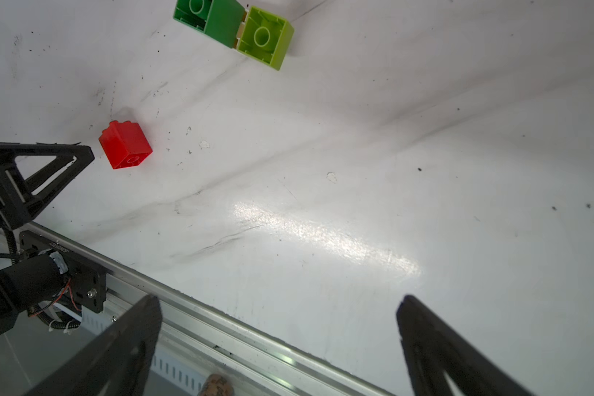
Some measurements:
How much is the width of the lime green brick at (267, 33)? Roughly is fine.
36 mm
